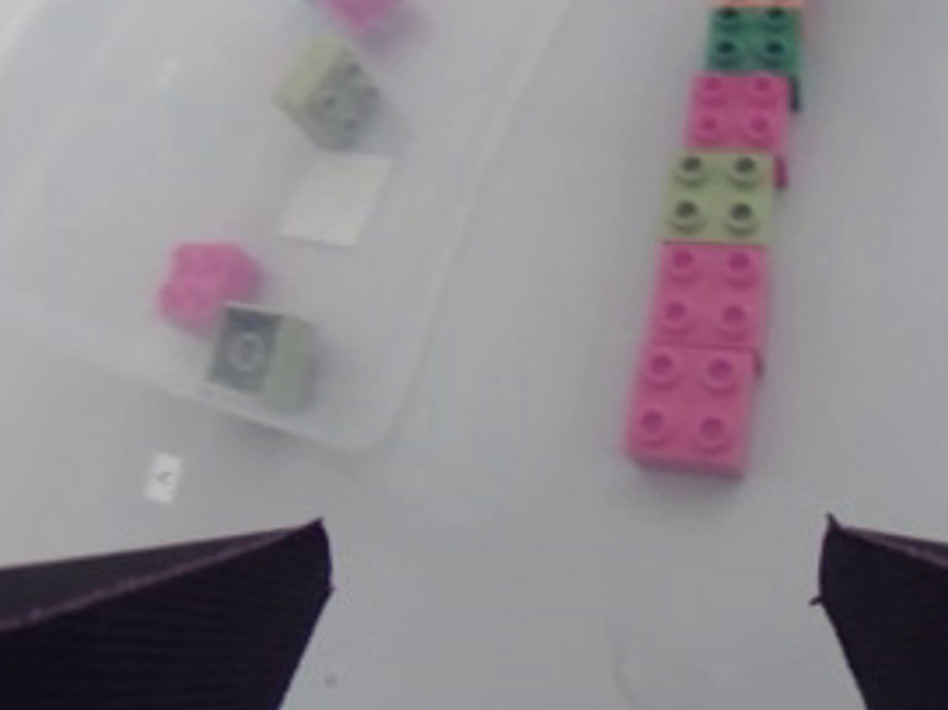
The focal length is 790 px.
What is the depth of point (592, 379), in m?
0.242
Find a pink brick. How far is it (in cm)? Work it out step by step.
Pixel: (687, 431)
Opposite edges: (683, 470), (696, 349)
Span in the image = sqrt((696 - 683)**2 + (470 - 349)**2) = 122 px
Real span ~ 3.3 cm
Distance = focal length * real span / span in the image = 790 * 3.3 / 122 = 21.4 cm
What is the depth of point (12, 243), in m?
0.109
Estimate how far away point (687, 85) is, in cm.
27.4
